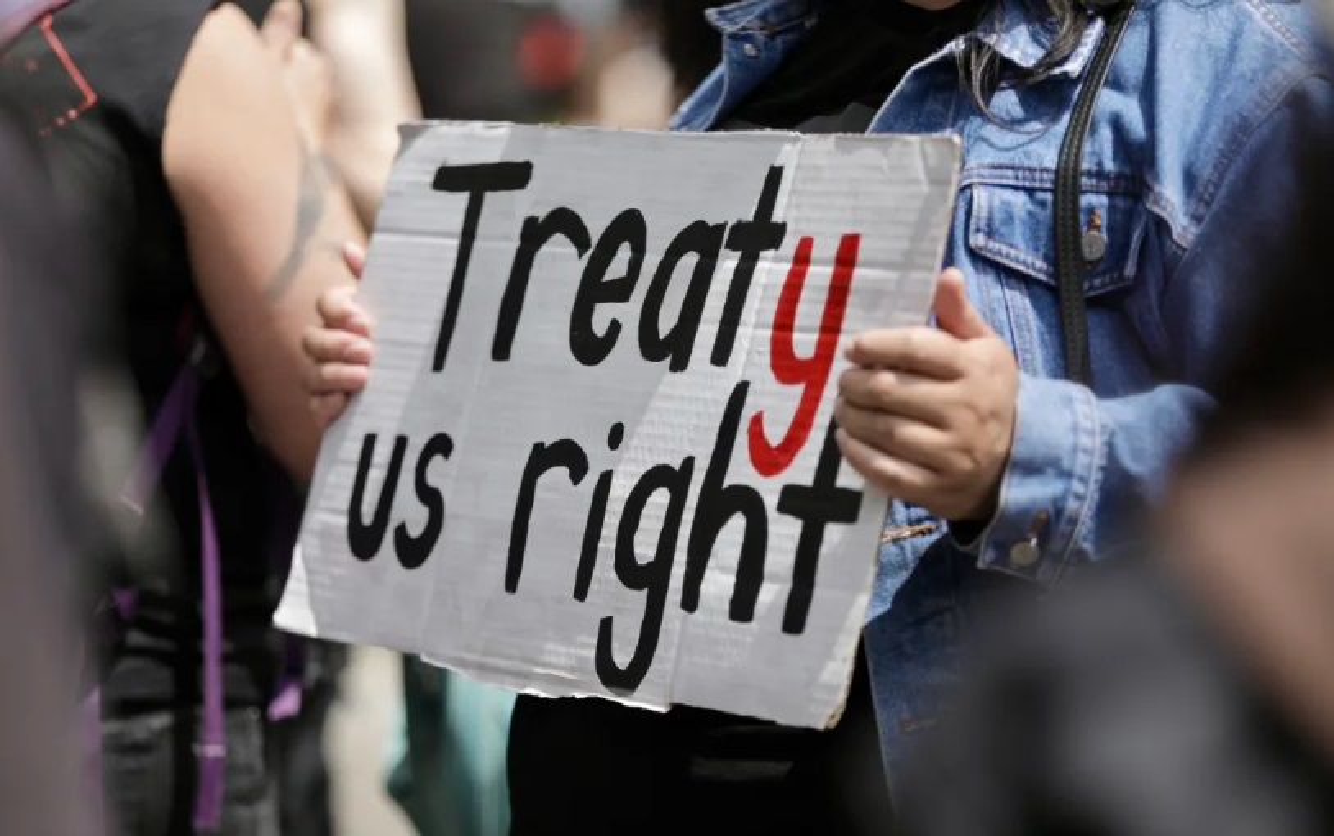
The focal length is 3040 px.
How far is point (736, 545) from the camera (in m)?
1.76
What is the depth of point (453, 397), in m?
1.93
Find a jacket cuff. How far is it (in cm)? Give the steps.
Location: (1043, 484)
Edges: (1013, 574), (1074, 384)
Size in pixels = √((1074 − 1013)² + (574 − 384)²) = 200 px
True size ≈ 11.0 cm
Depth = focal length × true size / size in pixels = 3040 × 11.0 / 200 = 167.2 cm
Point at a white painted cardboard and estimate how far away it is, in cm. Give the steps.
Location: (605, 399)
Edges: (423, 654), (831, 138)
Size in pixels = √((831 − 423)² + (654 − 138)²) = 658 px
True size ≈ 40.1 cm
Depth = focal length × true size / size in pixels = 3040 × 40.1 / 658 = 185.3 cm
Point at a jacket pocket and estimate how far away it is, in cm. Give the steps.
Location: (1034, 233)
Edges: (969, 220), (1139, 246)
Size in pixels = √((1139 − 969)² + (246 − 220)²) = 172 px
True size ≈ 9.8 cm
Depth = focal length × true size / size in pixels = 3040 × 9.8 / 172 = 173.2 cm
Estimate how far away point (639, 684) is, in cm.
178.3
